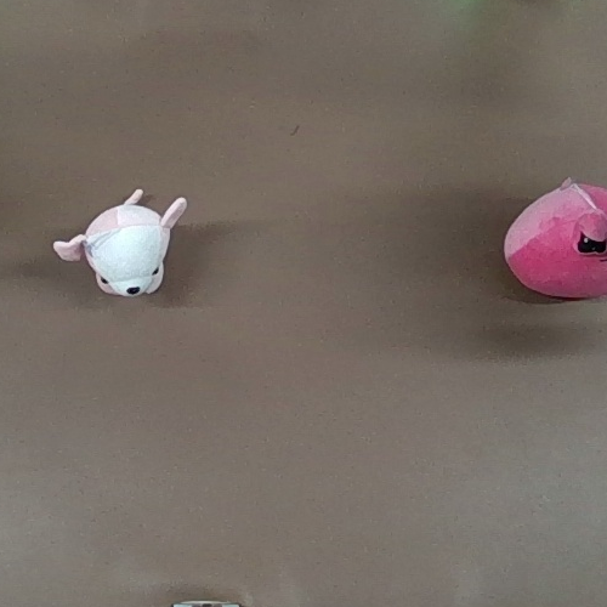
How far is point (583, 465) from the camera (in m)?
1.02
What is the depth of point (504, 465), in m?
1.02
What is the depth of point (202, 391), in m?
1.06
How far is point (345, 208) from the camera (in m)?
1.15
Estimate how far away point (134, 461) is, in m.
1.03
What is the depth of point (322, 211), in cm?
115.0
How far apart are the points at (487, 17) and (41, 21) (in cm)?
70.4
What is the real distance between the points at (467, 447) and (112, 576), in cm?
47.7
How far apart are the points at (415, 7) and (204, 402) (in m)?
0.70
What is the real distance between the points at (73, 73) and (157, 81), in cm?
13.1
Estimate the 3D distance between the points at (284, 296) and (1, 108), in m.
0.52
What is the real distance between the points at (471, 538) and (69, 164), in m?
0.74
